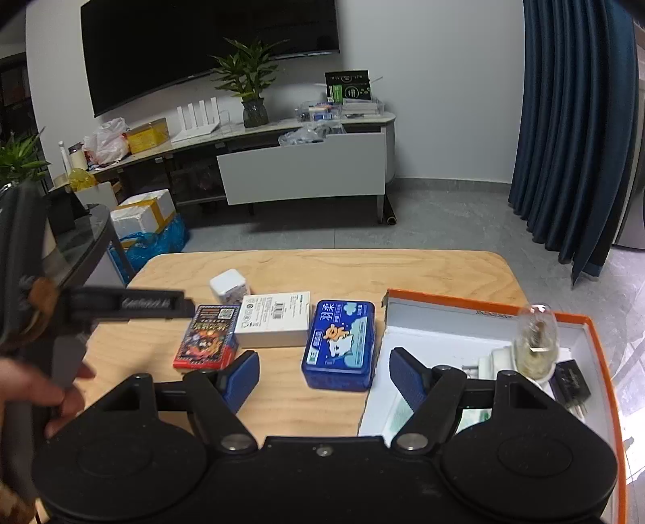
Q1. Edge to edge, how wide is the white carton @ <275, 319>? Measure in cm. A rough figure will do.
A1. 8 centimetres

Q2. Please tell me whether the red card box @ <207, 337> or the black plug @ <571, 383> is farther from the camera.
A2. the red card box

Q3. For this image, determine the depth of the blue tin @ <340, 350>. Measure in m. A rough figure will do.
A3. 0.26 metres

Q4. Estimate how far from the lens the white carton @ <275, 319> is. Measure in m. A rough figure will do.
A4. 0.30 metres

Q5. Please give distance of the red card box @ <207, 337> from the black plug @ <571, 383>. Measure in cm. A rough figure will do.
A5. 37 centimetres

